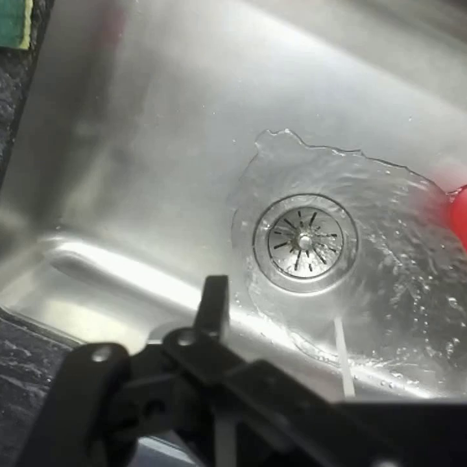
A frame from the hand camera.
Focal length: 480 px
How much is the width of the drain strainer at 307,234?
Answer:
11.0 centimetres
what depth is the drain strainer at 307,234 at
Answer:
51.1 centimetres
